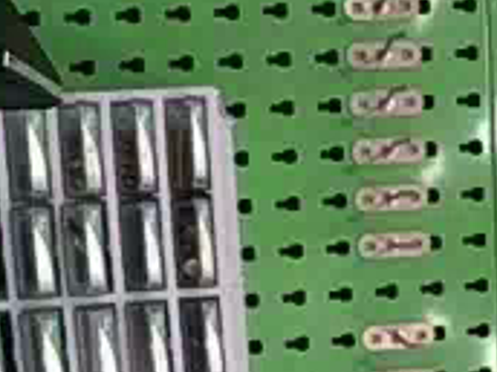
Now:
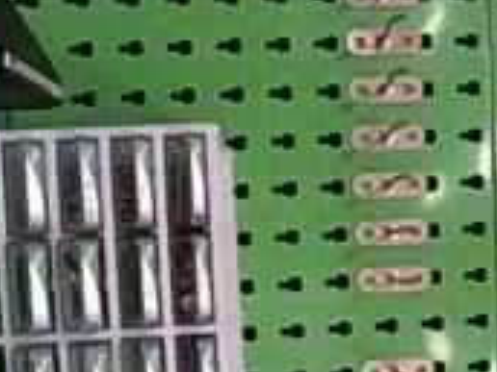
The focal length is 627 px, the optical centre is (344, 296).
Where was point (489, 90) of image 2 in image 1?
[488, 55]
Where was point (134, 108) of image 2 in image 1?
[133, 75]
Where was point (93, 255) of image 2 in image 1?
[96, 219]
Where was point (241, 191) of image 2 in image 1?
[241, 159]
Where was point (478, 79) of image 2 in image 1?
[476, 43]
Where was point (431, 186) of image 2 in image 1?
[431, 151]
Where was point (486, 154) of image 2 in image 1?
[485, 119]
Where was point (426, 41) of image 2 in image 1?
[424, 6]
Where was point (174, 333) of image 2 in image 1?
[178, 295]
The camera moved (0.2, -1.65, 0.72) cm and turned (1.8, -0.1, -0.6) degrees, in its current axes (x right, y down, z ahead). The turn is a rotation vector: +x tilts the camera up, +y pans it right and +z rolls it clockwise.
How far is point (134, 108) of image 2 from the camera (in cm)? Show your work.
Match in image 1: (133, 75)
Lens distortion: small
Without the rotation = (133, 75) rotated by (-1.8, 0.1, 0.6) degrees = (139, 95)
Disparity in y = 95 - 108 = -13 px
Pixels from centre = 95 - 296 = -201 px
Depth = (focal length × move down - pixels from centre × move ahead) / disparity = (627 × (-1.65) - (-201) × 0.72) / (-13) = (-1034.55 - (-144.72)) / (-13) = -889.83 / (-13) = 68.4 cm
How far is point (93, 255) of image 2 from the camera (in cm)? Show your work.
Match in image 1: (96, 219)
Lens distortion: small
Without the rotation = (96, 219) rotated by (-1.8, 0.1, 0.6) degrees = (99, 236)
Disparity in y = 236 - 255 = -19 px
Pixels from centre = 236 - 296 = -60 px
Depth = (focal length × move down - pixels from centre × move ahead) / disparity = (627 × (-1.65) - (-60) × 0.72) / (-19) = (-1034.55 - (-43.2)) / (-19) = -991.35 / (-19) = 52.2 cm
